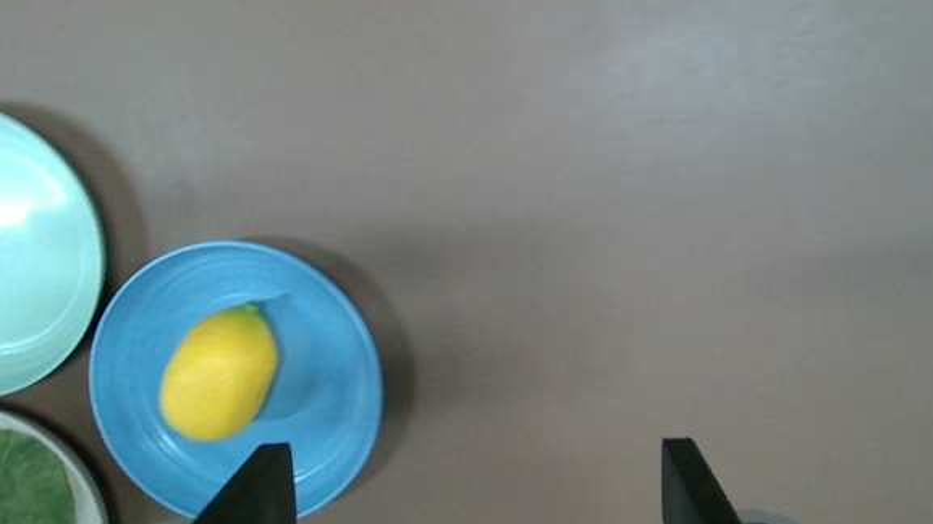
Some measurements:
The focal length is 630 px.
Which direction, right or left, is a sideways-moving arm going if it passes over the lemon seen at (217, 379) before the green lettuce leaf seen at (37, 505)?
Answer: left
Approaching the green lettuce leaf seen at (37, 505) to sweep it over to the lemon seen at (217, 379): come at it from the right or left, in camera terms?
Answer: left
